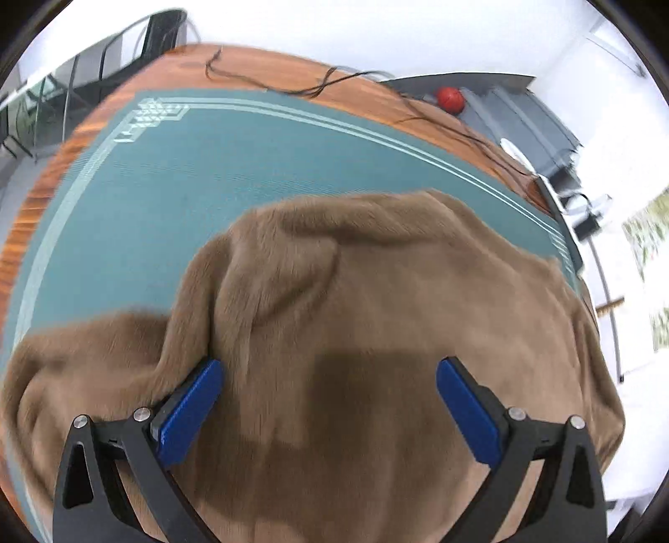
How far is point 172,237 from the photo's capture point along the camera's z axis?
0.128 meters

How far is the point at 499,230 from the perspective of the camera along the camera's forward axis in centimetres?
18.7

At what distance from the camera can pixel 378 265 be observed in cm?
12.1

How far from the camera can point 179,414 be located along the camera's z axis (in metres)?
0.061

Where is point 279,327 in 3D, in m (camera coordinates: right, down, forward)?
(-0.020, 0.016, 0.099)

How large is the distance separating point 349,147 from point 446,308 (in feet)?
0.474

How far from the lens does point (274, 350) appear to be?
3.76 inches

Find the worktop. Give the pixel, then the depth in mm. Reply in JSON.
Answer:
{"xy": [272, 71], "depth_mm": 229}

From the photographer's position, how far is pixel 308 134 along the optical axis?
0.596 ft

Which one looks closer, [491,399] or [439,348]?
[491,399]

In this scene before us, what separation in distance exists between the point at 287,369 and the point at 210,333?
33mm

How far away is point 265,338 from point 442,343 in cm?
8.1

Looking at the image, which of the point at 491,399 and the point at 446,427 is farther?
the point at 446,427

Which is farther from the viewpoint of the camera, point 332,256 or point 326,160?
point 326,160

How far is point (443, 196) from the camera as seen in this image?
13.5 cm

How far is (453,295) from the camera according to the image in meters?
0.125

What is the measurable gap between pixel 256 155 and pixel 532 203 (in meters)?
0.308

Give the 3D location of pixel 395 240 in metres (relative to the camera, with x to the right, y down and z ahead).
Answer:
(0.032, -0.023, 0.123)
